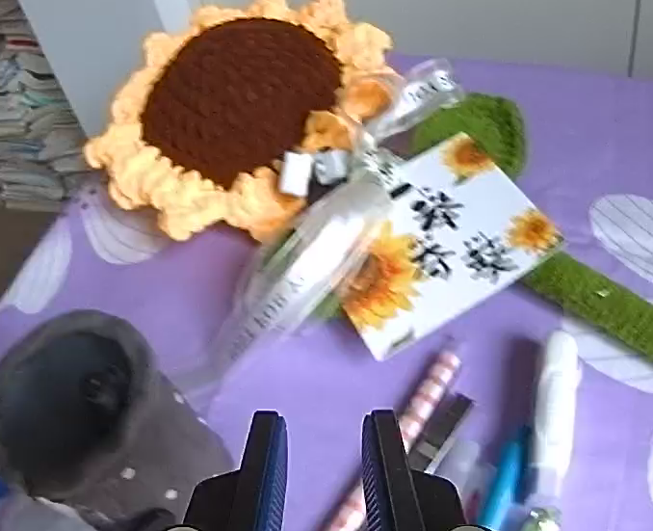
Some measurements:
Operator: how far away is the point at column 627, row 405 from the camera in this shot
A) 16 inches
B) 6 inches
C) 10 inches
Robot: C)
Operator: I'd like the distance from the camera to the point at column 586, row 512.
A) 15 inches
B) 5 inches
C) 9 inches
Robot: C)
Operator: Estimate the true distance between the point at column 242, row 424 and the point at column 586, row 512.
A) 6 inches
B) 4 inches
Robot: A)
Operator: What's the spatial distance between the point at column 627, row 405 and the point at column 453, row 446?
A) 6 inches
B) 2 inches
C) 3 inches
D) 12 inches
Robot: C)
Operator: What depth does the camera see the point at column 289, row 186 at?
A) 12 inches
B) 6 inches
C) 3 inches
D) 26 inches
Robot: A)
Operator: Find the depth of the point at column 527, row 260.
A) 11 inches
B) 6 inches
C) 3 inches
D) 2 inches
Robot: A)
